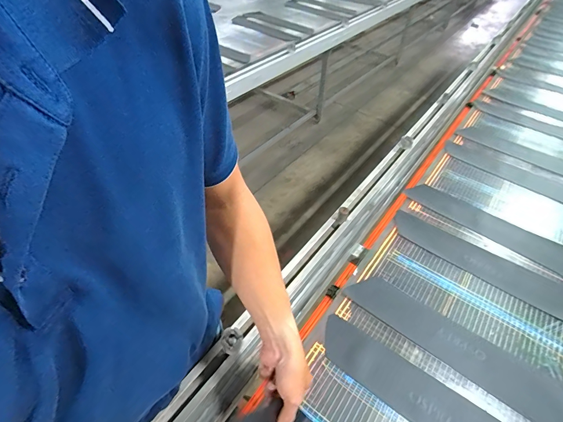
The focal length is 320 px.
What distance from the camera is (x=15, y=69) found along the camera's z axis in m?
0.15

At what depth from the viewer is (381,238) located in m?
0.84

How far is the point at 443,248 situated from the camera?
0.79 meters

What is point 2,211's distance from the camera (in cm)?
16.0

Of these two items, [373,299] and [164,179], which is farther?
[373,299]

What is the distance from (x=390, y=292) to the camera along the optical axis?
2.323 feet

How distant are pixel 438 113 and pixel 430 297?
94.6 centimetres

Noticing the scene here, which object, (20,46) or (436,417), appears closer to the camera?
(20,46)

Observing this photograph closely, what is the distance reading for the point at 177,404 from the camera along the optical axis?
0.55 m

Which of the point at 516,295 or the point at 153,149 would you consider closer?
the point at 153,149

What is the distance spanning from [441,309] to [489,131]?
85.2cm

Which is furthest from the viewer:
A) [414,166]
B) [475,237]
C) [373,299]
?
[414,166]

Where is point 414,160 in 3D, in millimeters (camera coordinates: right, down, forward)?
(438, -165, 1050)

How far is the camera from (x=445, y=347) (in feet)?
2.04

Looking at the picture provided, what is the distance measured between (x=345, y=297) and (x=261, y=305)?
0.28 meters

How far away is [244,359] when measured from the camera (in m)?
0.59

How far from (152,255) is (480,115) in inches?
57.55

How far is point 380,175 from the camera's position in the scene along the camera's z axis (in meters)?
1.04

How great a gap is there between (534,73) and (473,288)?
141.8 centimetres

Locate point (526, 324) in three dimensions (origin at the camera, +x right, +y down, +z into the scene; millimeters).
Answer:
(512, 237, 655)

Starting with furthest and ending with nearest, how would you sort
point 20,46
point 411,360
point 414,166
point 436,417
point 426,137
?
point 426,137 → point 414,166 → point 411,360 → point 436,417 → point 20,46

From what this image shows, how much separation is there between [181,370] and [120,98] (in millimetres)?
334

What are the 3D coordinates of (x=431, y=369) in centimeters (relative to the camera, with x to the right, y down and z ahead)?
(28.4, 30.0, 60.0)
